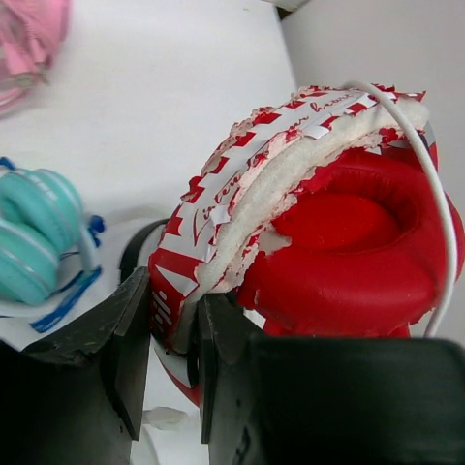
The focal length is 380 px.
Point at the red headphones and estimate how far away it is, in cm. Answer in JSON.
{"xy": [312, 217], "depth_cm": 13.3}
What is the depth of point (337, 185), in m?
0.14
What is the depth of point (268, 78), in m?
0.69
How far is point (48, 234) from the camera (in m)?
0.34
